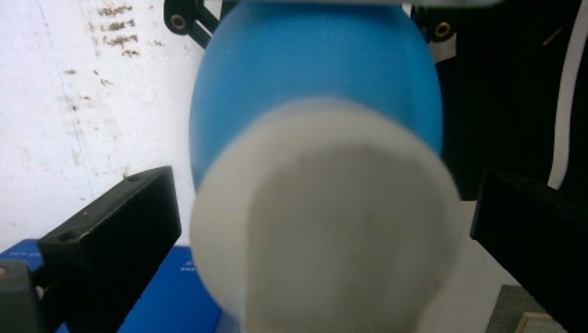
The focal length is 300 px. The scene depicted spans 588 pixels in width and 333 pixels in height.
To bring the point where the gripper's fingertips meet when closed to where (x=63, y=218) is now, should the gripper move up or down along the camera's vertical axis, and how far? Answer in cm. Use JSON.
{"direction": "down", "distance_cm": 4.7}

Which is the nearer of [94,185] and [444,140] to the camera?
[94,185]

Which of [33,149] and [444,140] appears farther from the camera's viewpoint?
[444,140]

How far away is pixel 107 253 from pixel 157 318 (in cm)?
20.8

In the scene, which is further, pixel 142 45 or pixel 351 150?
pixel 142 45

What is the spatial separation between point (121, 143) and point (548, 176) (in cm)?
47.9

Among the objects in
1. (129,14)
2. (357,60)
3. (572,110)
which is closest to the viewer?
(357,60)

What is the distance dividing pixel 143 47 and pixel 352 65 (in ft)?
0.739

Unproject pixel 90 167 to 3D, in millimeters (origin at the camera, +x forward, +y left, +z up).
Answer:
(294, 200, 0)

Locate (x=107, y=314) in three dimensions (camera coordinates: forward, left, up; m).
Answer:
(0.067, 0.042, -0.033)

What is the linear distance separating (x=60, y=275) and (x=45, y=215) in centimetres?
33.7

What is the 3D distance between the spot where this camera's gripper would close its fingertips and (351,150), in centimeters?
3.5

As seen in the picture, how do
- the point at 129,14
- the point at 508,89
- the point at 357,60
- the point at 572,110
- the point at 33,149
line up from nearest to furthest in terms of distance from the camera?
the point at 357,60 → the point at 129,14 → the point at 33,149 → the point at 572,110 → the point at 508,89

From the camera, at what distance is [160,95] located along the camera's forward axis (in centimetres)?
26.6

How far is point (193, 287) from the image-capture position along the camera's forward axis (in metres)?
0.265

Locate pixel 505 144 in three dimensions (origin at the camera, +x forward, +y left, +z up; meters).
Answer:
(0.363, -0.257, 0.027)

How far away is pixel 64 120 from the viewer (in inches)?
10.97

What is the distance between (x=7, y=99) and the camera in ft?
0.900

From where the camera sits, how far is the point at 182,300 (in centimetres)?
25.2

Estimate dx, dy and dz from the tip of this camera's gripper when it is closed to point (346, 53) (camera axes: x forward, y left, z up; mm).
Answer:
(-18, -7, 43)

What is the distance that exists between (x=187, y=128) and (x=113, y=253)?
0.727 feet

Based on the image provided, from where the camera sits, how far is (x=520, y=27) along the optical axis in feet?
1.060

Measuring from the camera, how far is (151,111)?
10.69 inches

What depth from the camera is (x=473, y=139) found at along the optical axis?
1.224 ft

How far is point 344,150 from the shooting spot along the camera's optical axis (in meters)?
0.081

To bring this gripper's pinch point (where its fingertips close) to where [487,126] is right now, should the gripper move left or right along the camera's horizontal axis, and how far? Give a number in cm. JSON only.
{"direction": "right", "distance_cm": 22.5}
